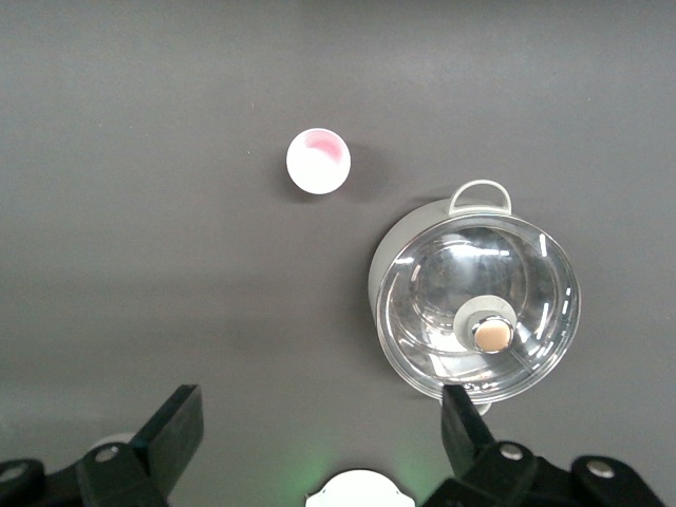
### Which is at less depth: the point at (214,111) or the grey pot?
grey pot

